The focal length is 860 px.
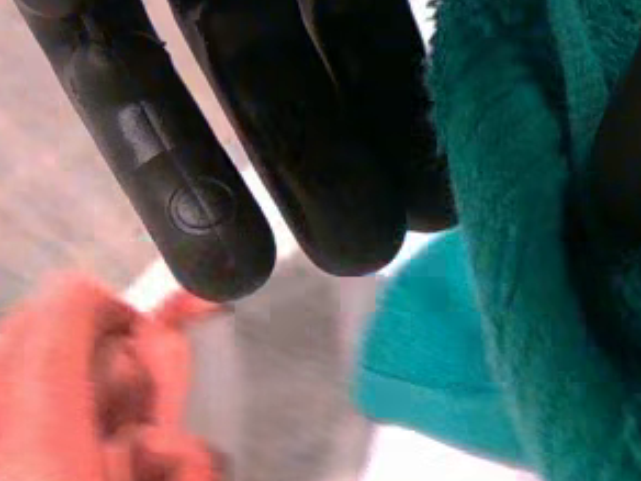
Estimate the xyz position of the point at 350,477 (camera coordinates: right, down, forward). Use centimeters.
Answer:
(1.1, 8.3, 30.0)

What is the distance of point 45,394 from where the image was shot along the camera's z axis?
34.7cm

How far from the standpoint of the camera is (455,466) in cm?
26.4

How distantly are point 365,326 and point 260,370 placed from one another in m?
0.049

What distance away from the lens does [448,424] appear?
0.893 feet

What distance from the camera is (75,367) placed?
13.88 inches

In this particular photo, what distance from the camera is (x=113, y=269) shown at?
2.589 ft

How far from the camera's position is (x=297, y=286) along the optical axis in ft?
1.239

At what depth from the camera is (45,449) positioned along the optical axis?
0.325m

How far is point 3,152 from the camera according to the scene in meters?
0.743

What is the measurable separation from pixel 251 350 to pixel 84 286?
8.8cm

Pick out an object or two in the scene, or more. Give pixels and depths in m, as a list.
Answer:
- grey cloth [279,407]: 0.348 m

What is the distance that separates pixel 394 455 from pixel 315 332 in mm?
82

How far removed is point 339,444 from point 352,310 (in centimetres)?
6.4

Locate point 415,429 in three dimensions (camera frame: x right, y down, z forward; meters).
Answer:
(0.033, 0.065, 0.291)
